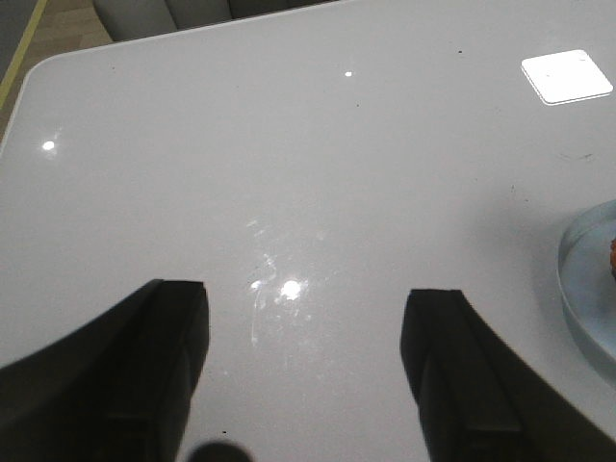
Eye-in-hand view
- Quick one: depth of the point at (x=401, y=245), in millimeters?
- 462 mm.
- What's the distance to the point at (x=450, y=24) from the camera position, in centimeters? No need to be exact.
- It's roughly 67 cm from the lens.
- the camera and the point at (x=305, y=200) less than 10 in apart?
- No.
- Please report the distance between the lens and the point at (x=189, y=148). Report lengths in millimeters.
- Close to 585 mm.
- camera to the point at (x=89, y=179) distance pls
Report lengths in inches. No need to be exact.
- 23 in or so.
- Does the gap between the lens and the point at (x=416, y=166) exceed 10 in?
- Yes.
